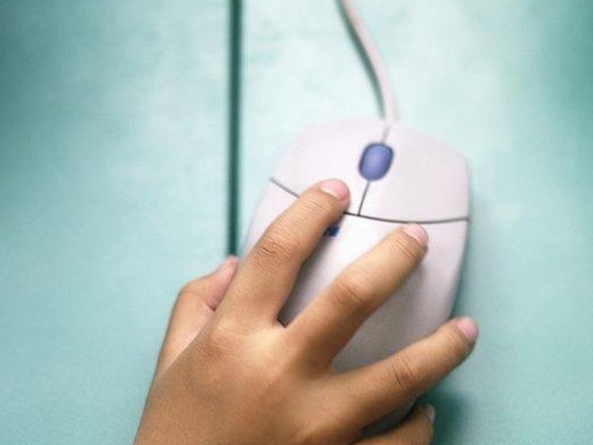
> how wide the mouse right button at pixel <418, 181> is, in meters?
Approximately 0.033 meters.
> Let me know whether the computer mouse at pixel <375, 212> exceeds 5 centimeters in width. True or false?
True.
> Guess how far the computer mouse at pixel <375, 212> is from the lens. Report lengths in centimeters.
Approximately 32.3 centimeters.
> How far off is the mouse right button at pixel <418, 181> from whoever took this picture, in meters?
Approximately 0.333 meters.
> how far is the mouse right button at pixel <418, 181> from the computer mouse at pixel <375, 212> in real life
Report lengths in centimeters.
Approximately 2.1 centimeters.
